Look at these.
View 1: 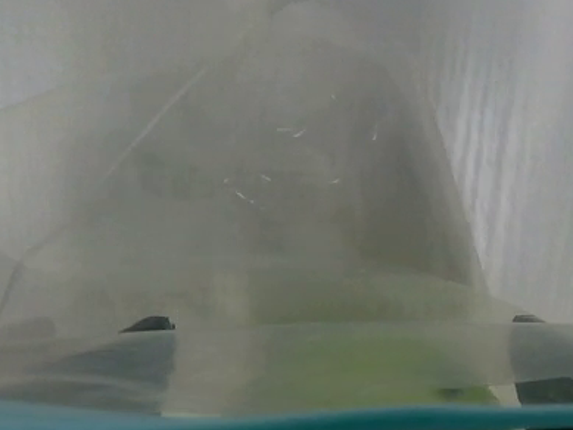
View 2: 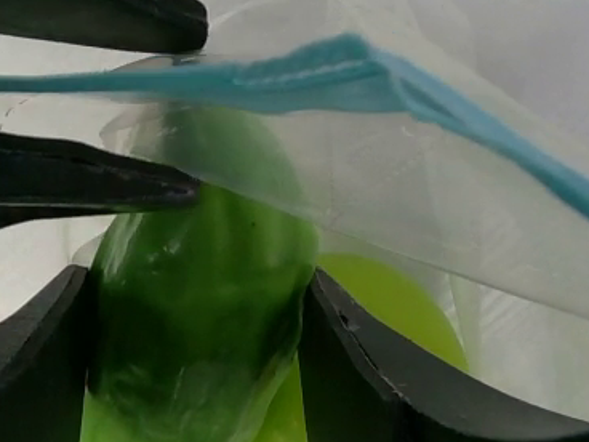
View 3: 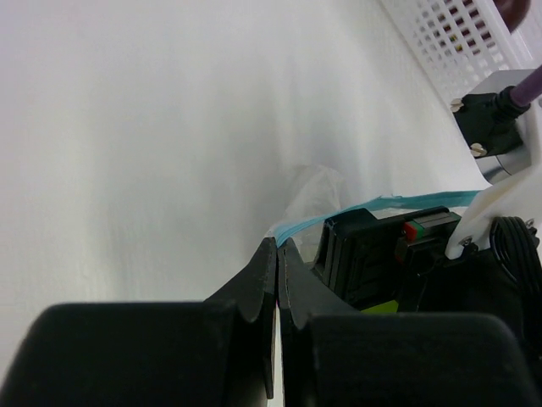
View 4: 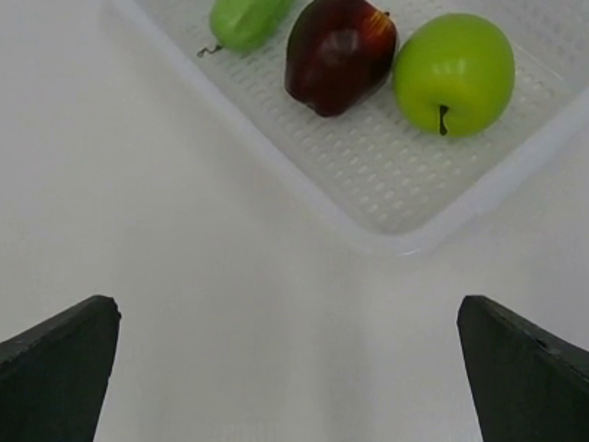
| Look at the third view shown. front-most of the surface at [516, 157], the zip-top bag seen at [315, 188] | The surface at [516, 157] |
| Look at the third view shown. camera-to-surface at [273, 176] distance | 0.275 m |
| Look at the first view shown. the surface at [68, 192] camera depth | 0.168 m |
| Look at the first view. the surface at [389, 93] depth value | 0.159 m |
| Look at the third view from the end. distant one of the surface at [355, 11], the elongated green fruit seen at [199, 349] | The surface at [355, 11] |
